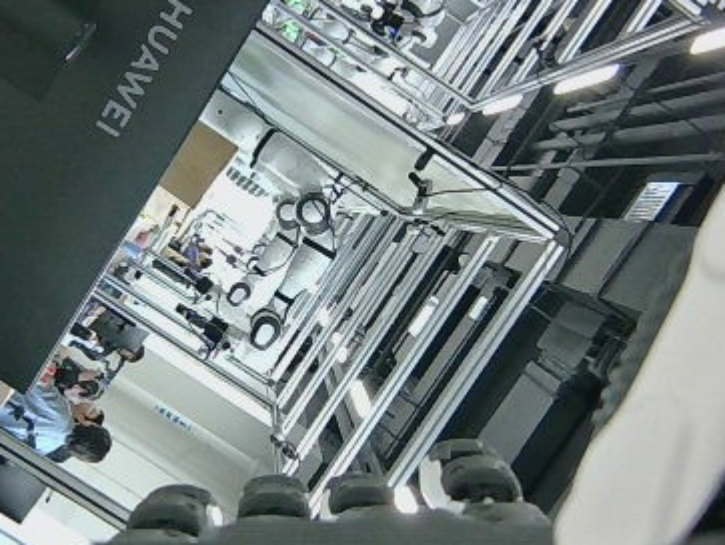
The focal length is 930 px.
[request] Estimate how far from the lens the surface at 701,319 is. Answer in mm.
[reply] I'd say 172 mm.
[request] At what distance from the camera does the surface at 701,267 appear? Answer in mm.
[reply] 178 mm, roughly.
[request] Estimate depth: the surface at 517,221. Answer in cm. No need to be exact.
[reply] I'd say 239 cm.
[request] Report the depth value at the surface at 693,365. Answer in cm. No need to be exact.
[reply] I'd estimate 17 cm.
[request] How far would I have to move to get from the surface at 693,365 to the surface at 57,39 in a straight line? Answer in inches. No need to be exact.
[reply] Close to 20 in.
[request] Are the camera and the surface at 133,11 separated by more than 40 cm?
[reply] yes
